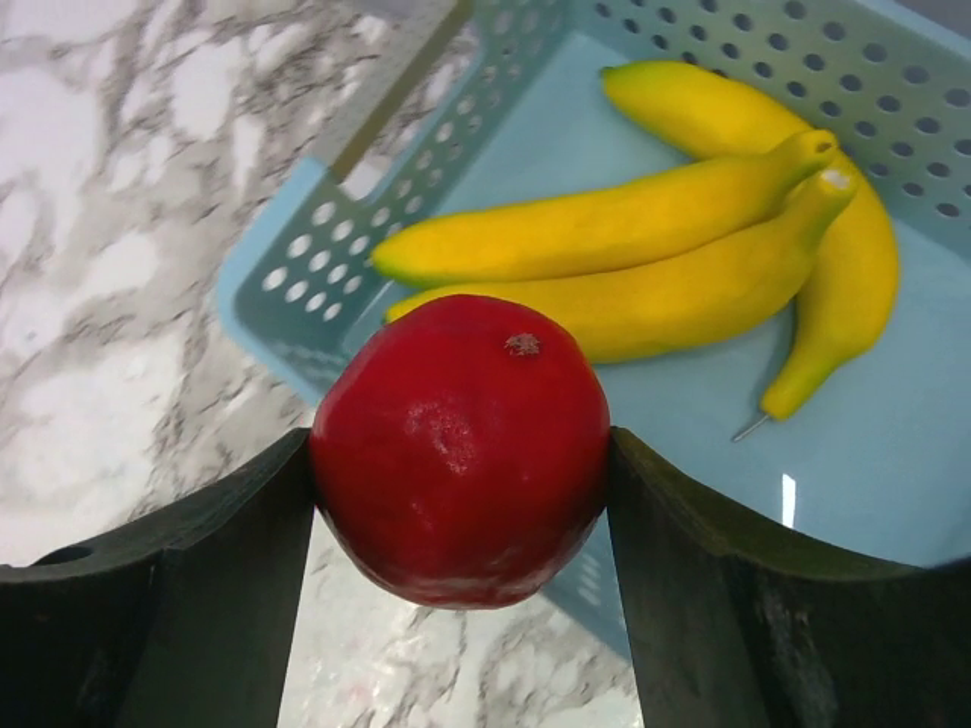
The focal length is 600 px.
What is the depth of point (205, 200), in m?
0.303
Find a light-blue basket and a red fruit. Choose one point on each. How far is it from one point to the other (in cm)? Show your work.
Light-blue basket: pixel (305, 275), depth ≈ 22.4 cm
Red fruit: pixel (454, 440), depth ≈ 11.5 cm
Offset across the image ≈ 7.9 cm
Depth offset = 22.4 - 11.5 = 10.9 cm
Distance = sqrt(offset across the image^2 + depth offset^2) = sqrt(7.9^2 + 10.9^2) = 13.5 cm
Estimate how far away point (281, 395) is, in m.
0.283
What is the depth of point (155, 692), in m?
0.074
